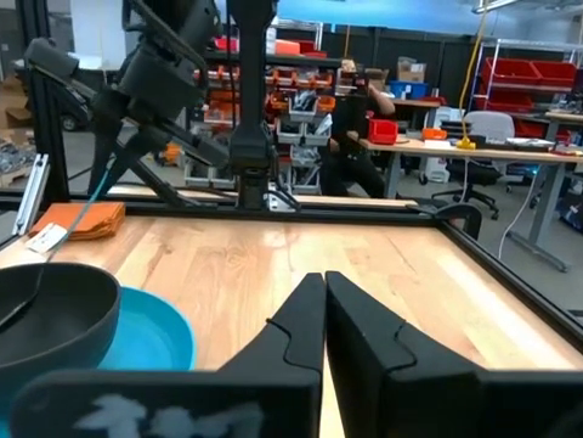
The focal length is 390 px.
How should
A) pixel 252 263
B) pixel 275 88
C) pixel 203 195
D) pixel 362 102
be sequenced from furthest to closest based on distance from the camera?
pixel 362 102, pixel 275 88, pixel 203 195, pixel 252 263

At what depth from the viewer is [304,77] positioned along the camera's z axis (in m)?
2.328

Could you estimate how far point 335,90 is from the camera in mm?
2363

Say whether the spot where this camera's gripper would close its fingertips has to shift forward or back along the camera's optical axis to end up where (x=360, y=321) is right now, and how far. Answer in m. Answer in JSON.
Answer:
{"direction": "back", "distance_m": 0.035}

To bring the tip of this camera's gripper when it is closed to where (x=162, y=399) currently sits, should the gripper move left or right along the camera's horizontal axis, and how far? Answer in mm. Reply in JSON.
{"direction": "left", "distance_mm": 20}

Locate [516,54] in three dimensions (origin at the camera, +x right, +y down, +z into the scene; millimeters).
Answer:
(2382, -1741, 4186)

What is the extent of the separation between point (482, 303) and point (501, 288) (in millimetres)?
64

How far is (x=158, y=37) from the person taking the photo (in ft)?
1.077

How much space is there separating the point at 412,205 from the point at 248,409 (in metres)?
0.855

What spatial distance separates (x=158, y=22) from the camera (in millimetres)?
312

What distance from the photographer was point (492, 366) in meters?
0.394

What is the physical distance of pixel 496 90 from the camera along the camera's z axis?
3828 mm

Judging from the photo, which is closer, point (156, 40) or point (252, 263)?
point (156, 40)

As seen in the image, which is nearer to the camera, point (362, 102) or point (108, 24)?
point (362, 102)

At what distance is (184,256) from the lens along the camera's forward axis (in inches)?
22.70

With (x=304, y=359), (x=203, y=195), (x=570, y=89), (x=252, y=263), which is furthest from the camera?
(x=570, y=89)

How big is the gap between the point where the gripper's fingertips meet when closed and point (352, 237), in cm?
59.5

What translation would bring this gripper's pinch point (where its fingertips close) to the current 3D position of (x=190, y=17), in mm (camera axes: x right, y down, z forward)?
(-96, -194, 229)

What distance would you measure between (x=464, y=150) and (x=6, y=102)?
442.0cm

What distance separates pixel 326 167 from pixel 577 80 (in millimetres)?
2912

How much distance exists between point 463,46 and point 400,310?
432.3cm

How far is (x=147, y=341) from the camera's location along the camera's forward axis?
0.376m

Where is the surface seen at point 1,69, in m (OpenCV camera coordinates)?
(-3.229, -1.657, 4.270)

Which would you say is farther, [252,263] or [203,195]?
[203,195]

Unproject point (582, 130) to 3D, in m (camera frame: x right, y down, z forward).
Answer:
(2.605, -0.789, 3.551)

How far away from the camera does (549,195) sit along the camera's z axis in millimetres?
2876

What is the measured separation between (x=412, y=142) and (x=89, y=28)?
13.472 feet
